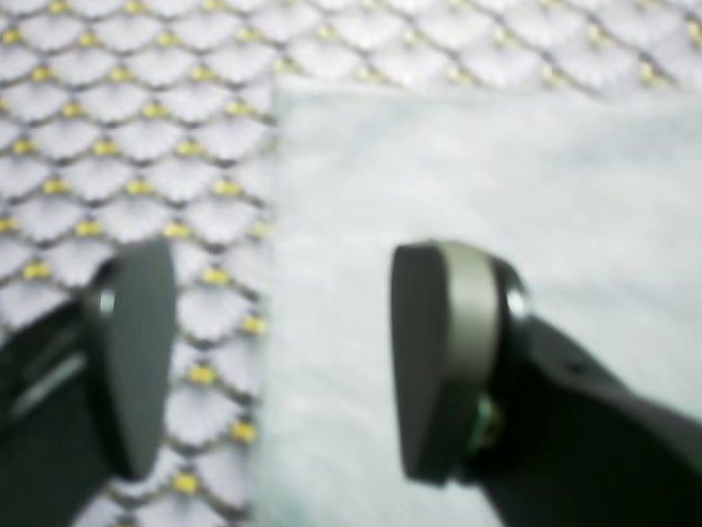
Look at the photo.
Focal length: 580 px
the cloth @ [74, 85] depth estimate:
26.9 cm.
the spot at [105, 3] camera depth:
28.6 cm.
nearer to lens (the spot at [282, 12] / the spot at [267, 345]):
The spot at [267, 345].
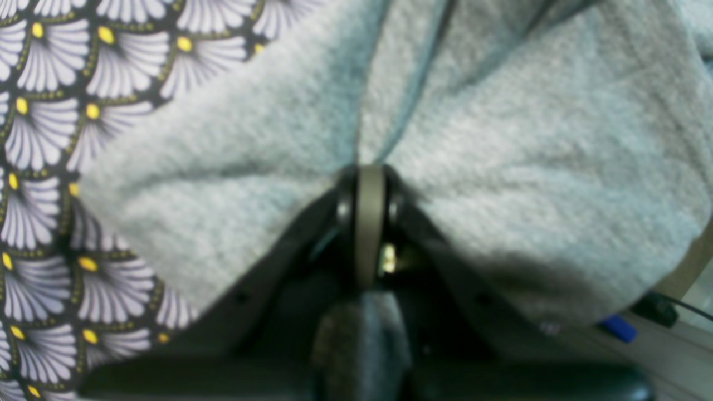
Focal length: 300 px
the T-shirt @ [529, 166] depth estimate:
11.8 cm.
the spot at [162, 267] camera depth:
10.7 cm.
